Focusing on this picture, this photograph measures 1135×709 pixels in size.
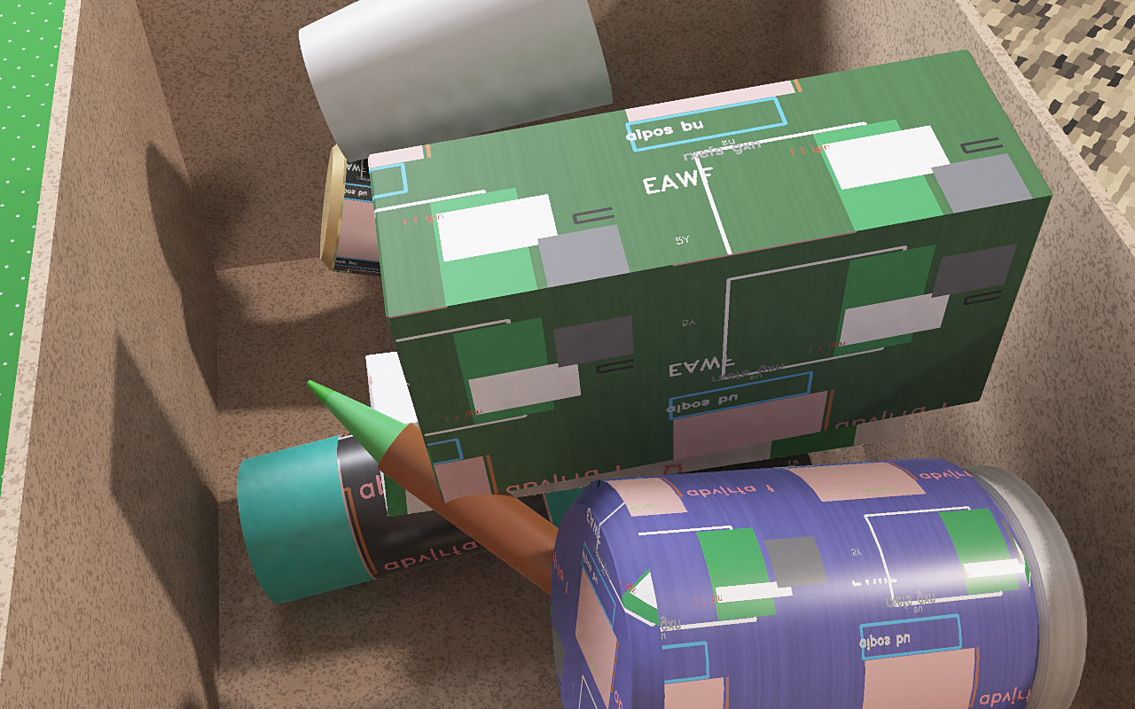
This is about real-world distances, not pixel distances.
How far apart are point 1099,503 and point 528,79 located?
0.234 m

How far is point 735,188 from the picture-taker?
321 mm

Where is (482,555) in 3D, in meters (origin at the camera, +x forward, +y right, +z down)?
(0.523, -0.036, 0.086)

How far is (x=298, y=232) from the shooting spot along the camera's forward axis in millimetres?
624

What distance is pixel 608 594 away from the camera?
30.2cm

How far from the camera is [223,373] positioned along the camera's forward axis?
0.588m

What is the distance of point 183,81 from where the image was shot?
0.545 meters

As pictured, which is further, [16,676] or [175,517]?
[175,517]

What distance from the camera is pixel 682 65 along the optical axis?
591mm

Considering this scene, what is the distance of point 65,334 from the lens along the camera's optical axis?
1.101ft

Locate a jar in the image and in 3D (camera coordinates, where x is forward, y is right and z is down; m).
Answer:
[817, 591], at (0.297, 0.061, 0.058)

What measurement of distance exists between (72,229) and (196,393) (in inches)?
6.84

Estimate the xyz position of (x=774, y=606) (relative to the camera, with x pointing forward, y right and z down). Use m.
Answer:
(0.293, 0.050, 0.060)

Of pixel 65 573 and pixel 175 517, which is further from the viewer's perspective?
pixel 175 517

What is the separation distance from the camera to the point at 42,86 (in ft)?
2.423

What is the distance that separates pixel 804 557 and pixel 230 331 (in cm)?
38.4

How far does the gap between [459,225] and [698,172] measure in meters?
0.065

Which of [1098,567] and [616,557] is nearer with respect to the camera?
[616,557]
